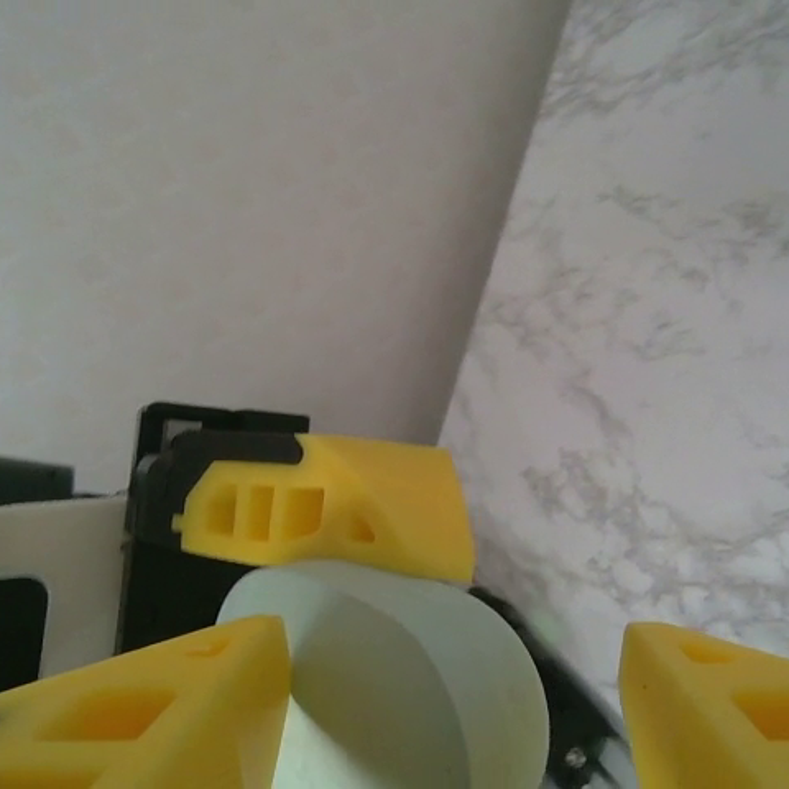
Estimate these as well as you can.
Where along the depth axis is the case near (403, 674), counting from the camera?
[A] 1.6 in
[B] 3.3 in
[C] 0.8 in
[D] 0.4 in
=> B
